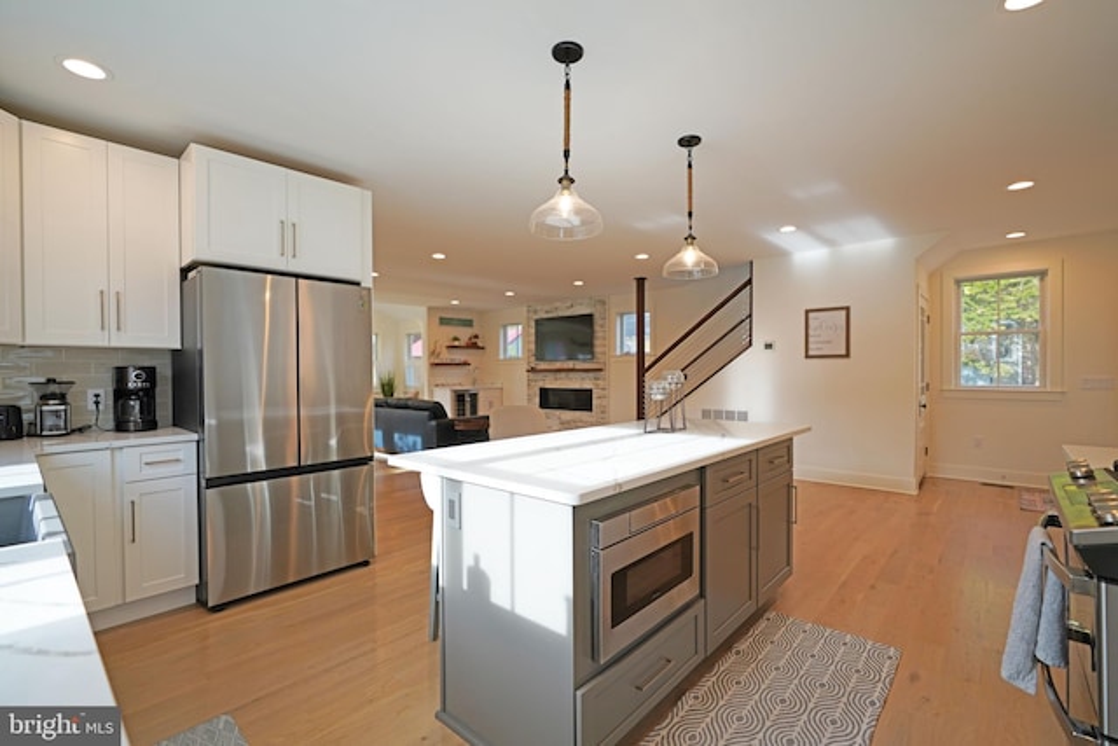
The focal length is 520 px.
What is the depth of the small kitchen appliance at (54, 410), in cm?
262.7
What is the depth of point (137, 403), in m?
2.814
